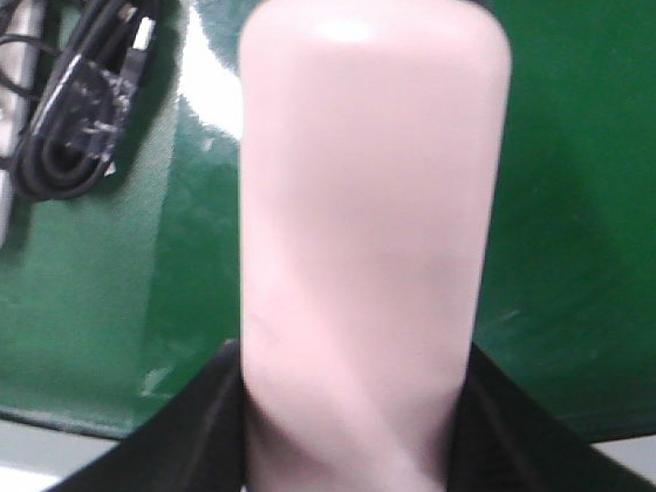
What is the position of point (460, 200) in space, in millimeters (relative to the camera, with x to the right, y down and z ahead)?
(20, -7, 85)

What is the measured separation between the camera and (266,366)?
0.098m

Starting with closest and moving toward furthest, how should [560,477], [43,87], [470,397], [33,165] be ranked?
[560,477], [470,397], [33,165], [43,87]

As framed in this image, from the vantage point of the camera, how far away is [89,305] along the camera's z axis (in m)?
0.281

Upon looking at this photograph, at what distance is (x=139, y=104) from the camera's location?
262mm

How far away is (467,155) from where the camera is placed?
0.083 m

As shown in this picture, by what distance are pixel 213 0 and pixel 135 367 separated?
17.4cm

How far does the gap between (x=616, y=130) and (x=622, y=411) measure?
0.425 feet

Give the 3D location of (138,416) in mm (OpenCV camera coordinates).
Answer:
(-92, 83, 289)

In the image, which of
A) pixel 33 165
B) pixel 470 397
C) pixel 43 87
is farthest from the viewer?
pixel 43 87

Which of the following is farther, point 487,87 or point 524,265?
point 524,265

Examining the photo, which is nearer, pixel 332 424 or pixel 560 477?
pixel 560 477

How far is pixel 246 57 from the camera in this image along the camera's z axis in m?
0.085

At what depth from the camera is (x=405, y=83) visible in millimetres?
78

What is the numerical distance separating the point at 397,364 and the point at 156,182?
20.2 centimetres

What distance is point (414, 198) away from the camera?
8.3 cm

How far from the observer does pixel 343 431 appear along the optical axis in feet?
0.319

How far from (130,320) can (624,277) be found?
22.9cm

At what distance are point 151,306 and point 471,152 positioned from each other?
0.226 meters

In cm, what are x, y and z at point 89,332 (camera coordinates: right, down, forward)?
(-11.4, 4.1, 28.4)

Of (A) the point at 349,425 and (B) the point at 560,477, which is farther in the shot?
(A) the point at 349,425

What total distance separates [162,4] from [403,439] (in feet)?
0.714

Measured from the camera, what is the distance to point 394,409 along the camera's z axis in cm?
9.6
